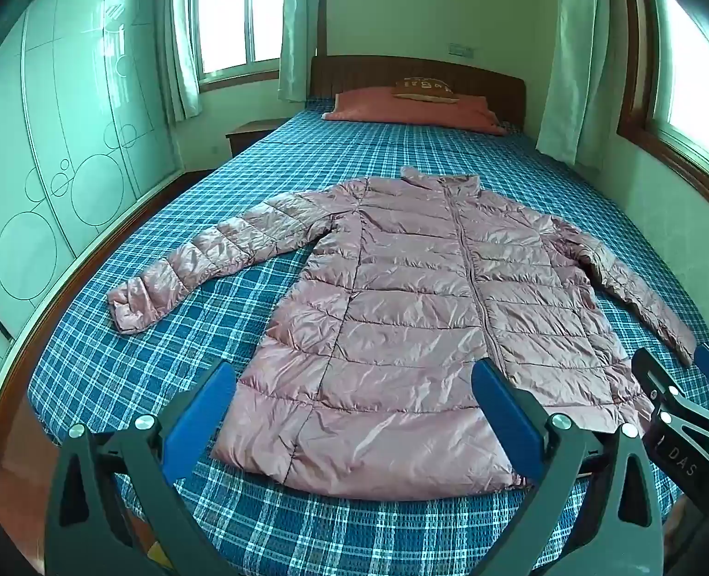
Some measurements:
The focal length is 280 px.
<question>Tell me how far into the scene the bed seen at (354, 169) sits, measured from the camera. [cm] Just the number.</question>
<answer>76.0</answer>
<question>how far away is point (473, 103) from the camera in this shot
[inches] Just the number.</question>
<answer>51.2</answer>
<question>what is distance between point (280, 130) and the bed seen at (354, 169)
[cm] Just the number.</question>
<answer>71.2</answer>
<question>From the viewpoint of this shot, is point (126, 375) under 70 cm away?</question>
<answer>Yes</answer>
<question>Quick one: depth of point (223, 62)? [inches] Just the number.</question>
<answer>63.4</answer>
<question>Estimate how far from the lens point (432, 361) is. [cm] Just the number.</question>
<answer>31.0</answer>
